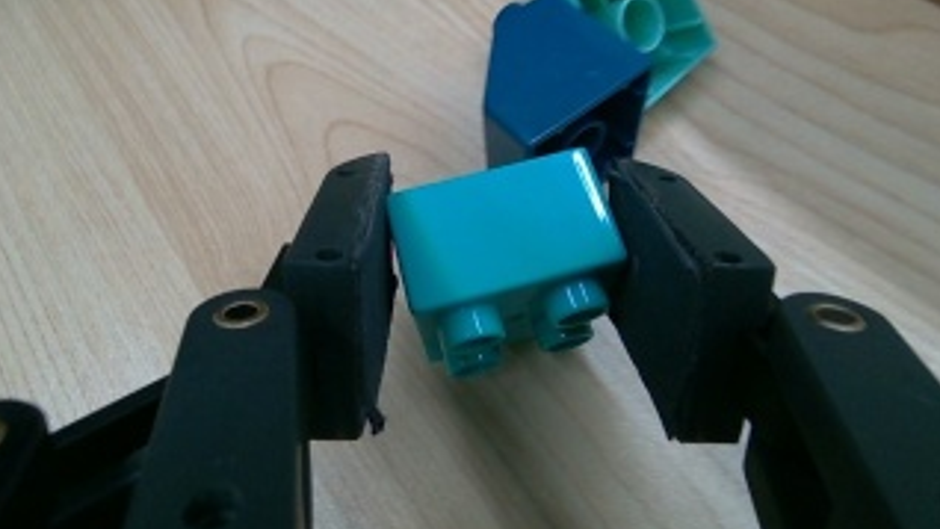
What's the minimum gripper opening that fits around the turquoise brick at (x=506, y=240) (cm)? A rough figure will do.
3 cm
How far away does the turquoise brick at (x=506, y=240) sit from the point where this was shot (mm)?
83 mm
